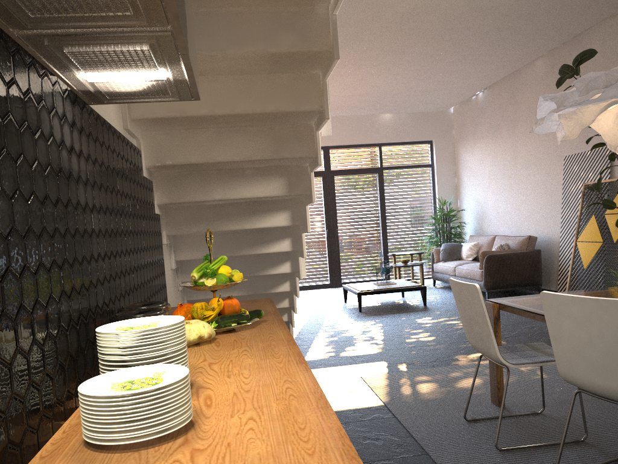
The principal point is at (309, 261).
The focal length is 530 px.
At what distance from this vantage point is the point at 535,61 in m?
8.10

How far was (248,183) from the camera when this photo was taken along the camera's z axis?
2.99m

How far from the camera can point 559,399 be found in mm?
3596

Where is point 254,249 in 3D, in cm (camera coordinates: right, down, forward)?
(-36, -8, 360)

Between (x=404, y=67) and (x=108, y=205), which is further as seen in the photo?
(x=404, y=67)

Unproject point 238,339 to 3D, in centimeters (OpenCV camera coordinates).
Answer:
(-26, 29, 201)

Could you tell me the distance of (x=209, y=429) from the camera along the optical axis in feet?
3.60

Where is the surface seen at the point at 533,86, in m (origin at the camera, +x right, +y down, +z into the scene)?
(3.44, -2.68, 8.18)

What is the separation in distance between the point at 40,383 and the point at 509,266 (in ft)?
25.2

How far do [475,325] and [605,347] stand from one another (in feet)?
2.83

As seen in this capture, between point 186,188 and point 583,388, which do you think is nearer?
point 583,388

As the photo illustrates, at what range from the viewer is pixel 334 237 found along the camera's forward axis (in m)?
11.1

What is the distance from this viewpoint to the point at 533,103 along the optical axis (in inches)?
324

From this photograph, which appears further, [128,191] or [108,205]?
[128,191]

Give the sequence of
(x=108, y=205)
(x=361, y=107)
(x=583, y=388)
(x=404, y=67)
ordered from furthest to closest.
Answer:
(x=361, y=107)
(x=404, y=67)
(x=583, y=388)
(x=108, y=205)

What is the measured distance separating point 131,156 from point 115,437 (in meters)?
1.57

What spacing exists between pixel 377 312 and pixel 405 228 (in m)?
4.06

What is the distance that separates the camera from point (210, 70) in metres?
2.28

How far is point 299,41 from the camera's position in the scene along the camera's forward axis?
211 cm

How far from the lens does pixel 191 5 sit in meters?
1.63

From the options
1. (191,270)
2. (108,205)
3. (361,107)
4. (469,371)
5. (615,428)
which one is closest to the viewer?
(108,205)

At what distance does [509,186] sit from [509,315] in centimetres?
329

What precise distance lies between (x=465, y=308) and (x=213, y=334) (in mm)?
1670
